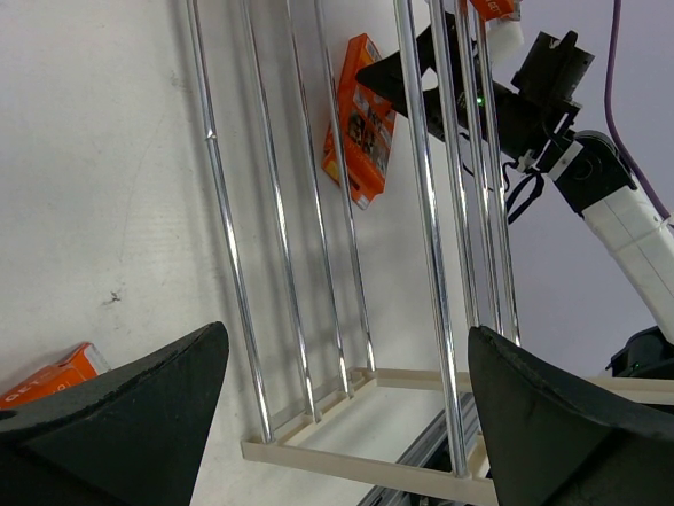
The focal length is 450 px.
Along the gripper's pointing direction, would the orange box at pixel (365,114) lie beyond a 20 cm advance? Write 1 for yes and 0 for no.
1
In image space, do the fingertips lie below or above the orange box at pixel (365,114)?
below
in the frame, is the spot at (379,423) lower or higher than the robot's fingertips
lower
